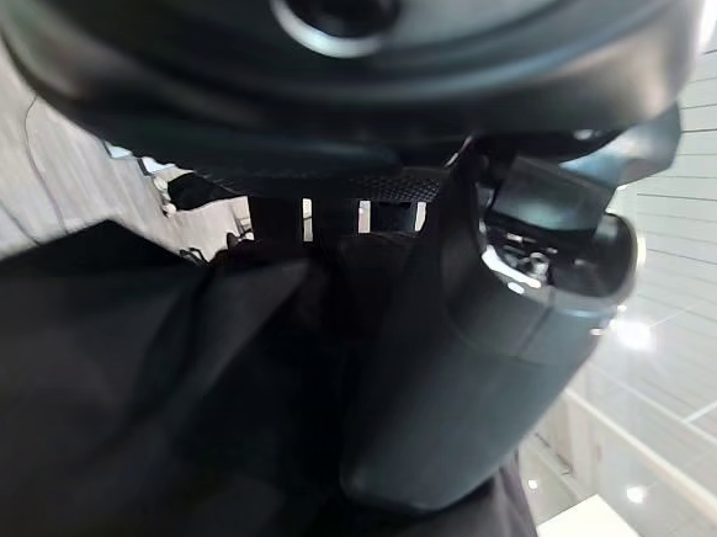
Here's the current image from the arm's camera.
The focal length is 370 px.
Q1. Taking 12 centimetres as the threshold, is pixel column 495, row 317 beyond it from the camera? (yes/no)
A1. No.

Q2. What distance is there between pixel column 628, row 290 and pixel column 392, row 384? (in cm) A rough figure will do. Just the number.
A2. 5

Q3. Which is closer: pixel column 392, row 384, pixel column 641, row 28?
A3. pixel column 641, row 28

Q4. Give the depth of pixel column 628, row 290 relative to the camera. (in cm) A rough figure will do. Just the number.
A4. 6

